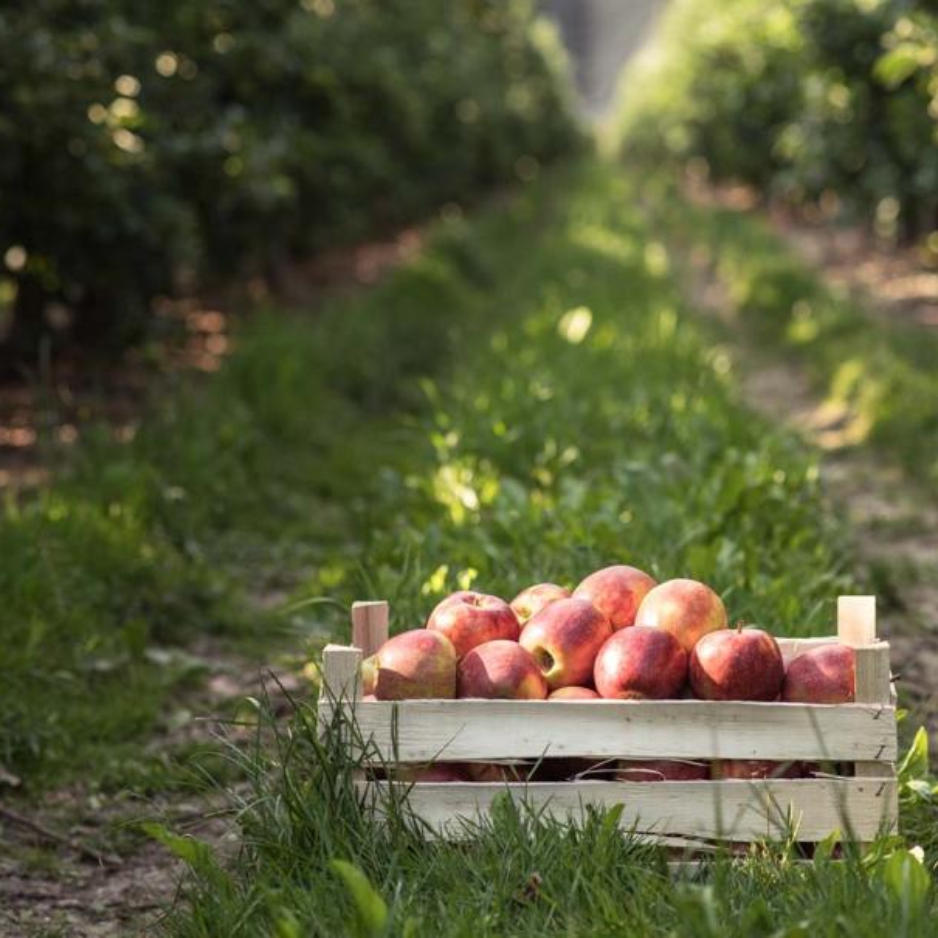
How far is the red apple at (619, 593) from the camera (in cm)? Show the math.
Edge pixels: (581, 580), (633, 624)
Physical size: about 14.9 cm
Size in pixels = sqrt((633 - 581)^2 + (624 - 580)^2) = 68 px
Focal length: about 1470 px
Distance = focal length * physical size / size in pixels = 1470 * 14.9 / 68 = 322.1 cm
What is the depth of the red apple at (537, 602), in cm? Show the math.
Edge pixels: (518, 623), (568, 589)
Physical size: about 13.6 cm
Size in pixels = sqrt((568 - 518)^2 + (623 - 589)^2) = 60 px
Distance = focal length * physical size / size in pixels = 1470 * 13.6 / 60 = 333.2 cm
